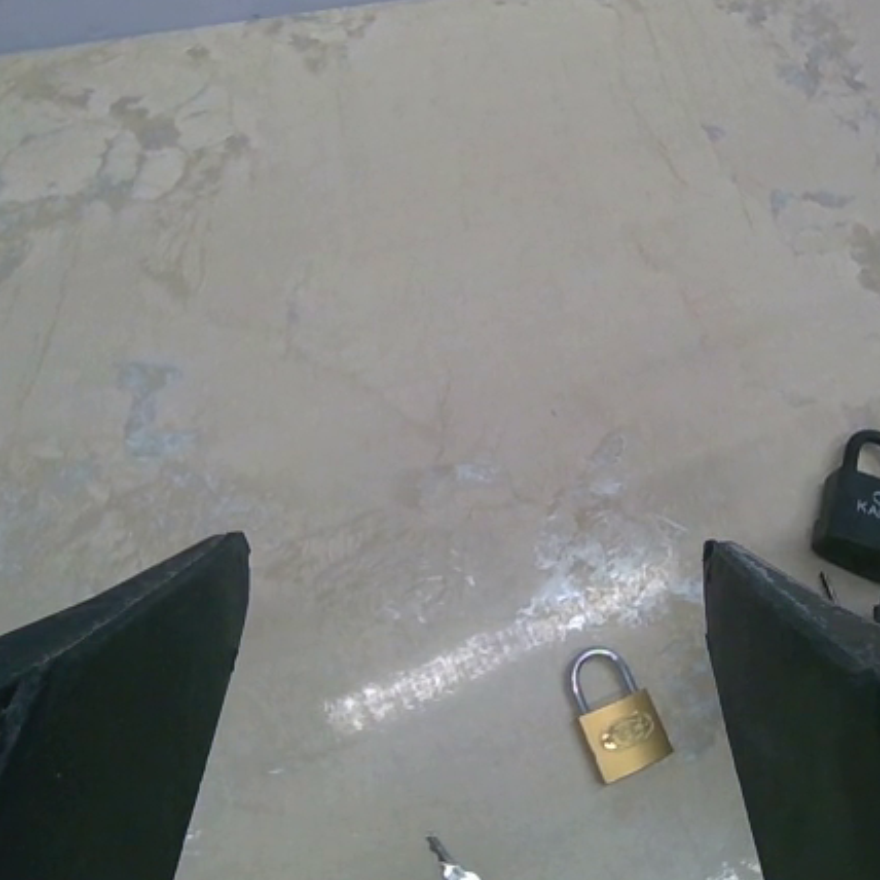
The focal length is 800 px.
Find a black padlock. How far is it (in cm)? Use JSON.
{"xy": [870, 519], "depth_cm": 42.4}
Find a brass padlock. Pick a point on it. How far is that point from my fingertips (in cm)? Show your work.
Where the fingertips would meet: pixel (472, 556), depth ≈ 14.8 cm
Brass padlock: pixel (624, 735), depth ≈ 36.4 cm
Forward = object depth - fingertip depth = 36.4 - 14.8 = 21.6 cm
Right of the fingertips ≈ 5.7 cm
Down from the fingertips ≈ 11.7 cm
Total distance = √(forward² + right² + down²) = √(21.6² + 5.7² + 11.7²) = 25.2 cm
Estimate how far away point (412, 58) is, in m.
0.551
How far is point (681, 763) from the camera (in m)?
0.374
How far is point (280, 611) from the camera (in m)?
0.369
